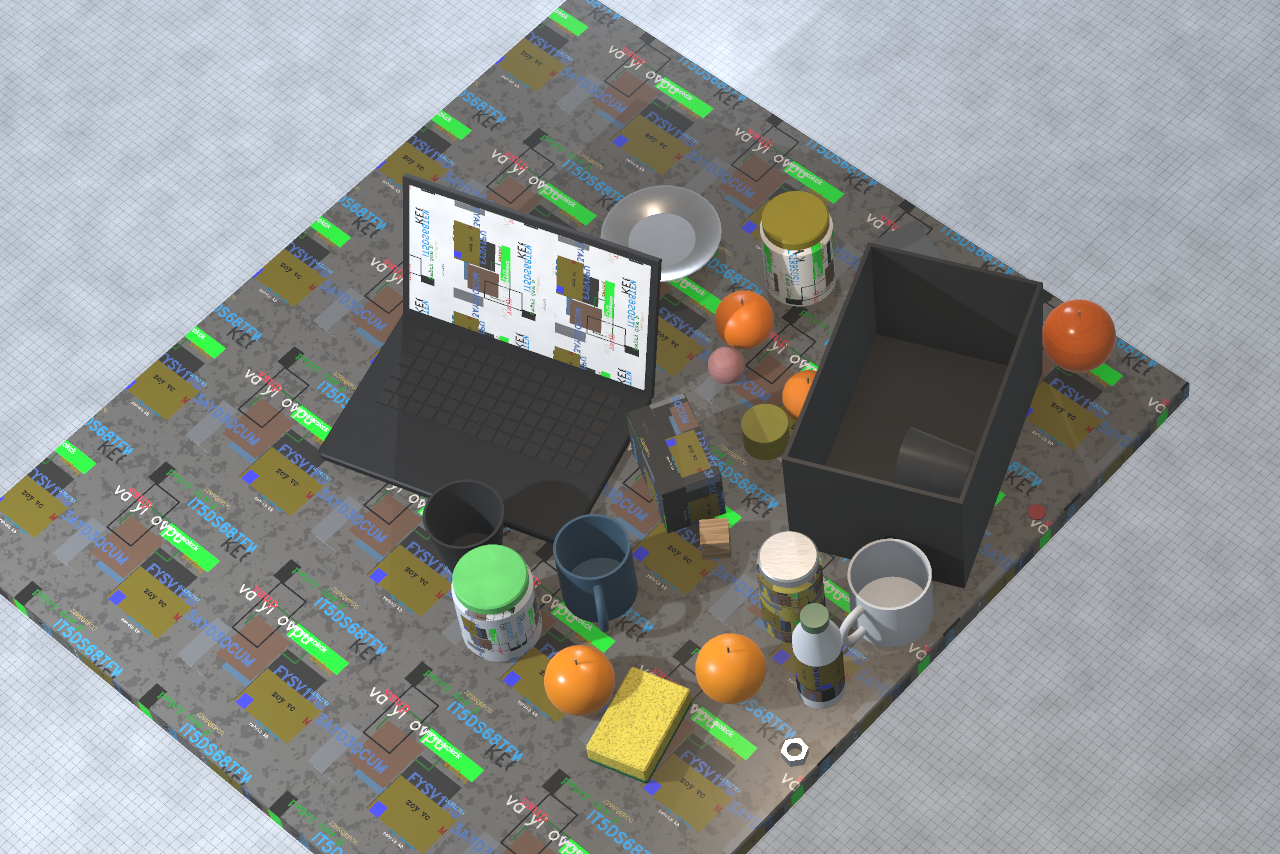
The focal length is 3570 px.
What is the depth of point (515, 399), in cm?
406.5
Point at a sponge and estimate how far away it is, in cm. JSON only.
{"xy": [639, 725], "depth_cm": 379.1}
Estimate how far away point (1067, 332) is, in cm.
397.6
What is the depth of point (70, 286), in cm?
500.9
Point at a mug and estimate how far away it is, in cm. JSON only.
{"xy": [595, 568], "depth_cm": 393.7}
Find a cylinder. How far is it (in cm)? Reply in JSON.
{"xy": [765, 431], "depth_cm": 398.1}
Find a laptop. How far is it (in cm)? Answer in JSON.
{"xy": [505, 360], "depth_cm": 409.7}
